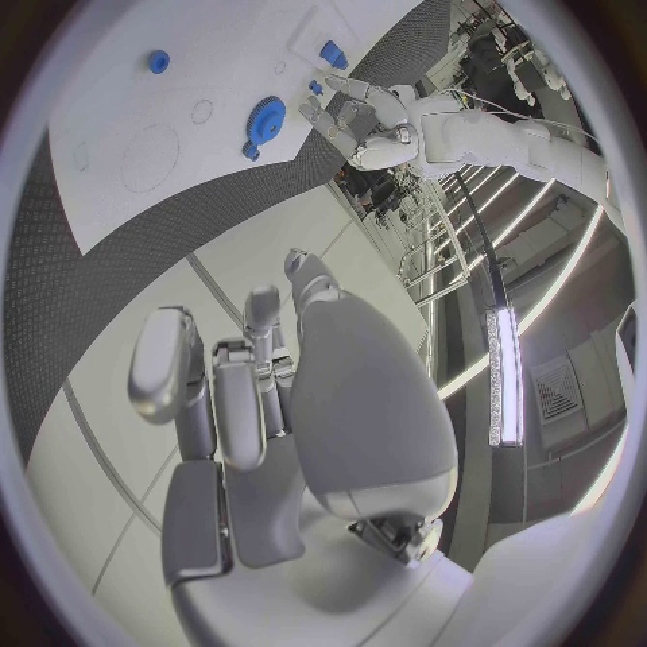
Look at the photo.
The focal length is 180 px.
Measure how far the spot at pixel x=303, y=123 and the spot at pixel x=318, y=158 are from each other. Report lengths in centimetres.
I'd say 18.4 cm.
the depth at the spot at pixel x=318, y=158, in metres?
It's roughly 0.407 m from the lens.
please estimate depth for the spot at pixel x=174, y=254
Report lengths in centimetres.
24.1 cm, roughly.
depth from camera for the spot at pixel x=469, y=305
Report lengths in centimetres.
About 192.7 cm from the camera.
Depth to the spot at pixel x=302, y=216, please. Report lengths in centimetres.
Roughly 103.0 cm from the viewpoint.
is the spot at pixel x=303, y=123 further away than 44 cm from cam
no
